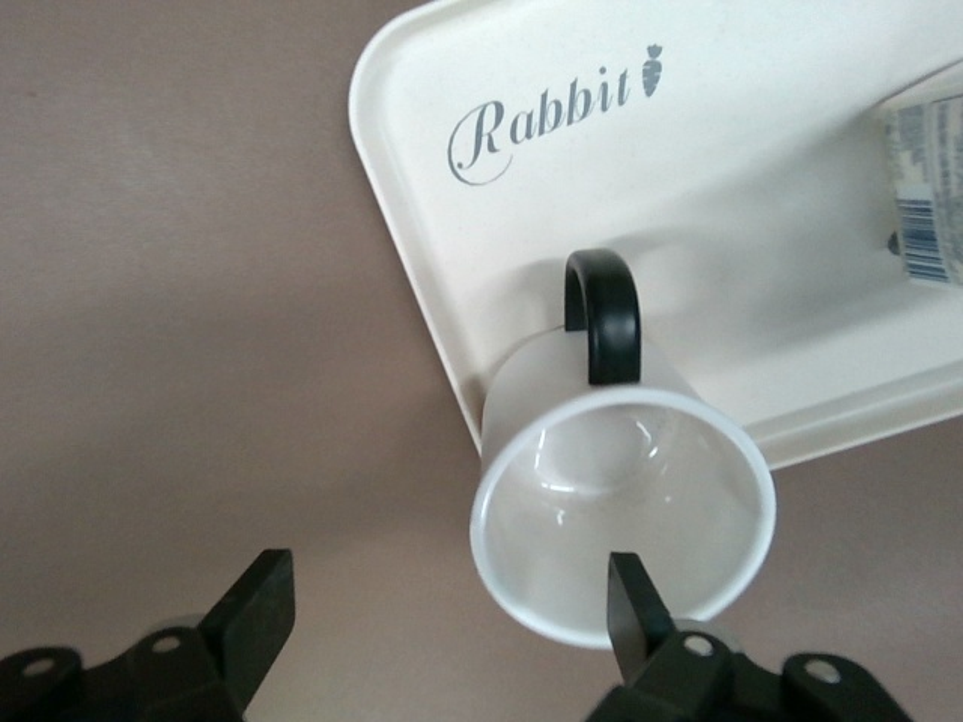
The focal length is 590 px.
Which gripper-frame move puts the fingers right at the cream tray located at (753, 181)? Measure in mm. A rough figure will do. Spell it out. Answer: right: one hundred fifteen millimetres, then up: one hundred twenty-nine millimetres, then forward: seventy-five millimetres
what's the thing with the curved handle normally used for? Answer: it's a mug, normally used for drinking things like coffee or tea.
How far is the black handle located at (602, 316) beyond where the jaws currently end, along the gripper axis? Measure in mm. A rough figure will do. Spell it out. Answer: fifteen millimetres
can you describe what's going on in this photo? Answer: a white mug with a black handle sits at the edge of a pale tray printed with the word "Rabbit" and a little carrot, on a plain brownish surface. part of a package with a barcode shows at the right edge. two black gripper fingers reach in from the bottom, one of them overlapping the mug's rim.
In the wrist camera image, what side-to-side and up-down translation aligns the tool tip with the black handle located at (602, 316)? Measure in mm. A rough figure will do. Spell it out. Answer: right: forty-five millimetres, then up: seventy-six millimetres
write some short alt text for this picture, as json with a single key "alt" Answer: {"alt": "a white mug with a black handle on the edge of a pale tray, with black gripper fingers in front"}
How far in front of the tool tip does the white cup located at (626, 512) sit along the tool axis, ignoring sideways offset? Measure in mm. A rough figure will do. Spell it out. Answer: ninety-five millimetres
